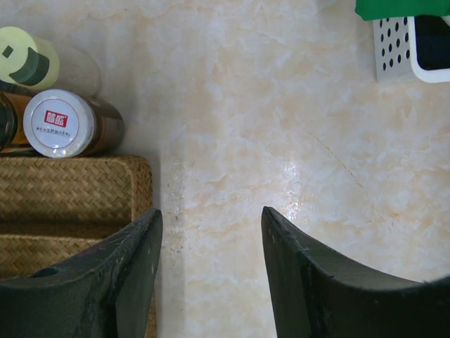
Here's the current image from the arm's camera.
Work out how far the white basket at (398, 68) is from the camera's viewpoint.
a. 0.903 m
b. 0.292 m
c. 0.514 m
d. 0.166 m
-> b
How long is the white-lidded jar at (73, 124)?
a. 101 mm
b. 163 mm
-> a
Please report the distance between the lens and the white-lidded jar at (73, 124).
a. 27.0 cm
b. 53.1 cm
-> a
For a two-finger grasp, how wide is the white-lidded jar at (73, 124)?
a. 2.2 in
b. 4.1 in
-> a
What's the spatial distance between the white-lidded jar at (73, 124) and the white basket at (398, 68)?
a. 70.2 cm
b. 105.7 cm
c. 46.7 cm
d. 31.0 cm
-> d
